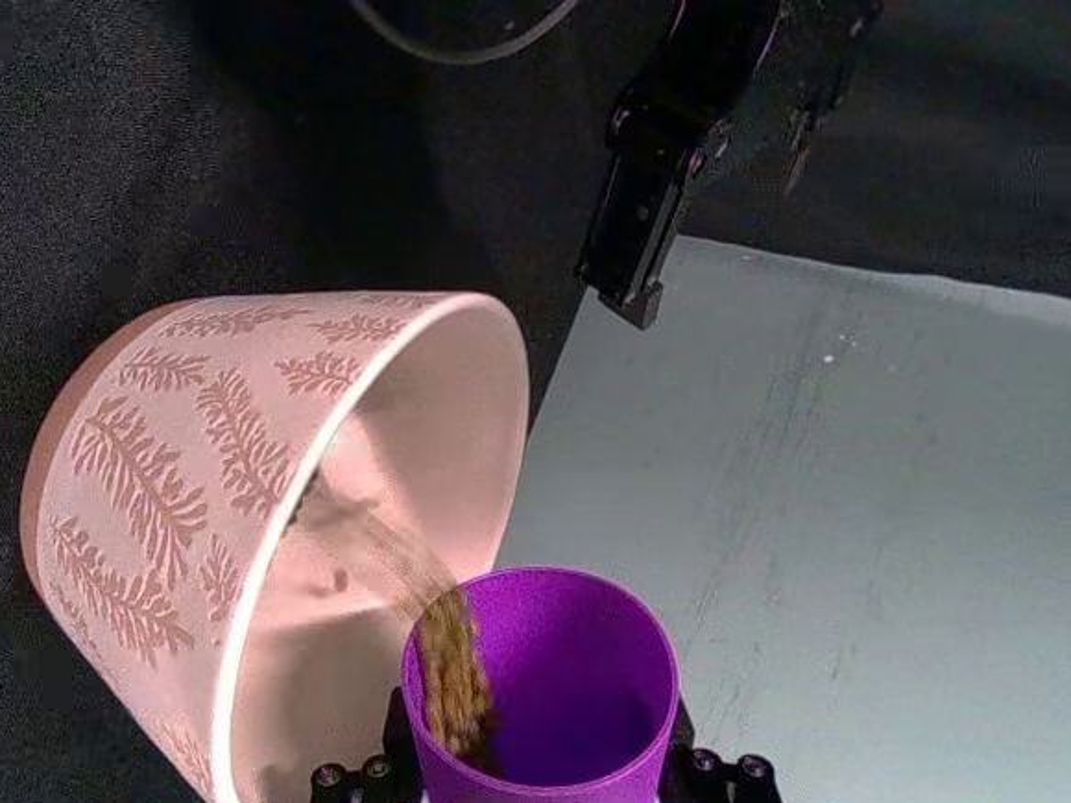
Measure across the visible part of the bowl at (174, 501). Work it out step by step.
True size ≈ 10.1 cm
Edge pixels: (131, 714), (390, 293)
Apparent size = √((390 − 131)² + (714 − 293)²) = 494 px
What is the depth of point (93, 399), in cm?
15.5
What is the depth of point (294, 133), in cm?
20.3
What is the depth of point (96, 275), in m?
0.16
